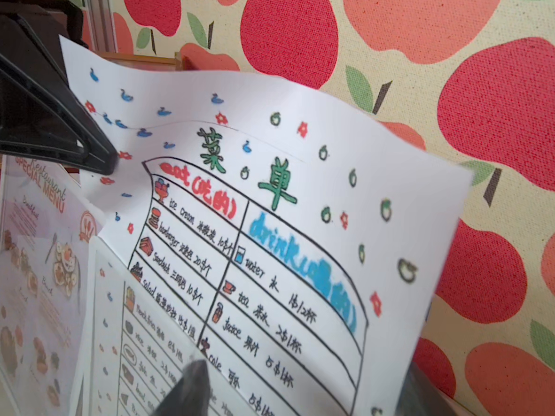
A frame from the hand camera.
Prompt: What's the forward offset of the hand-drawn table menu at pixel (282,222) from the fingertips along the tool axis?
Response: 2.2 in

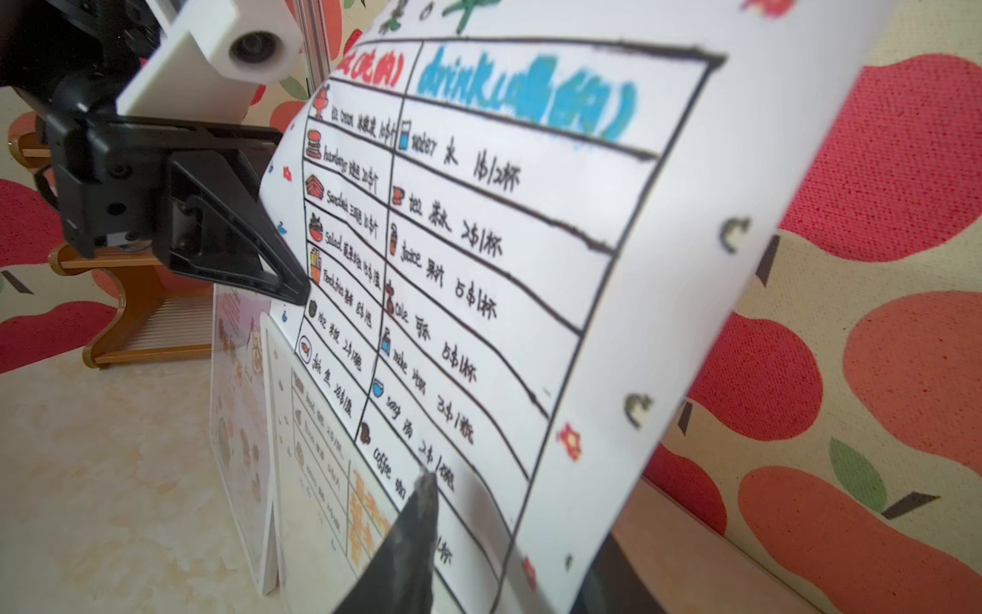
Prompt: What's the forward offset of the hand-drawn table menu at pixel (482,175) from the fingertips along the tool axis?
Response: 1.1 in

